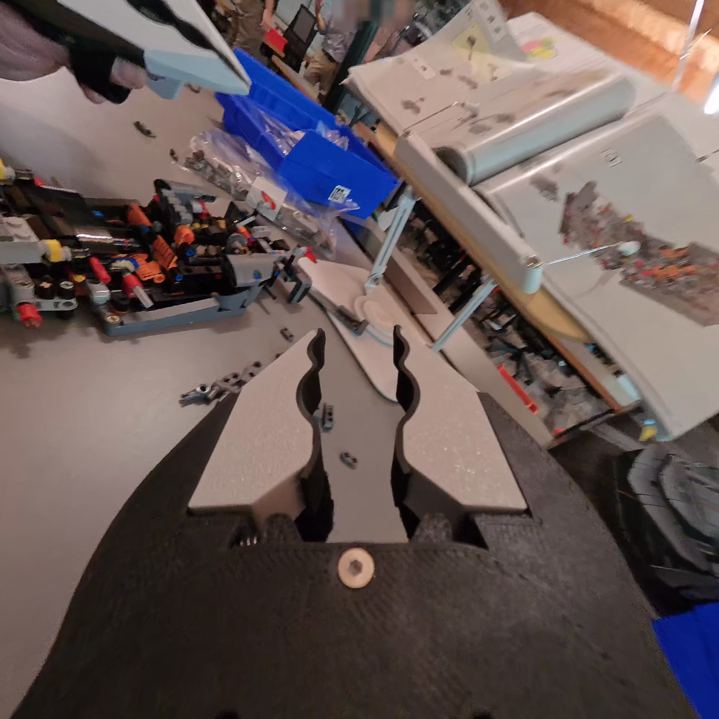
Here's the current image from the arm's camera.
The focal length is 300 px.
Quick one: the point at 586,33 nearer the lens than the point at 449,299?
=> no
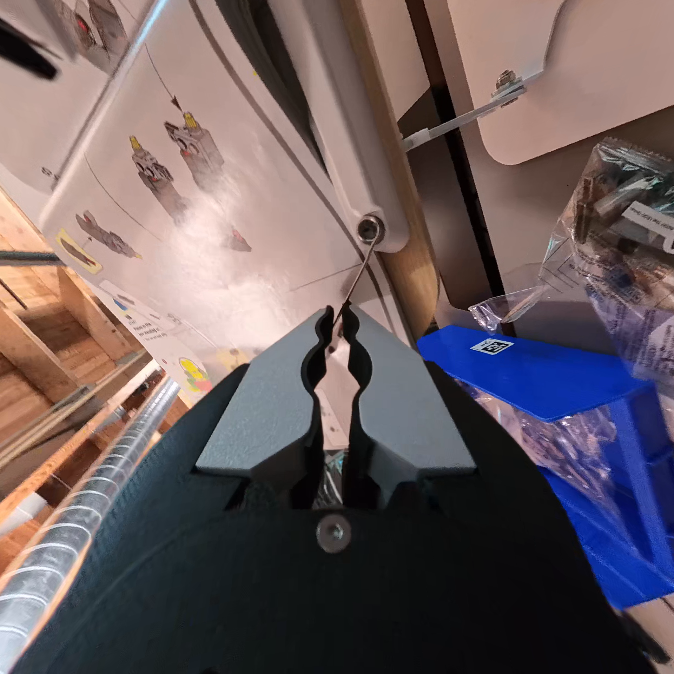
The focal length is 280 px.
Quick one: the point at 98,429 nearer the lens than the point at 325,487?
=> no
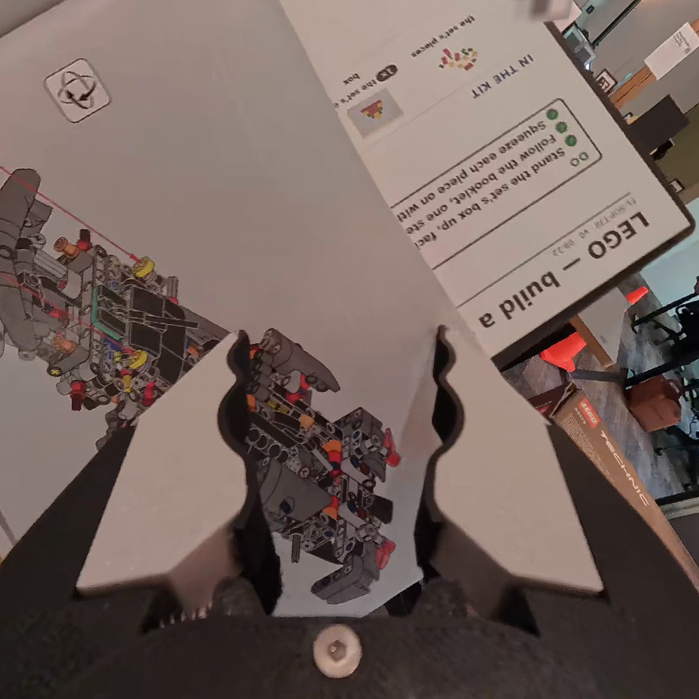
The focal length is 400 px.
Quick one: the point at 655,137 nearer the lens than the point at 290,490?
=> no
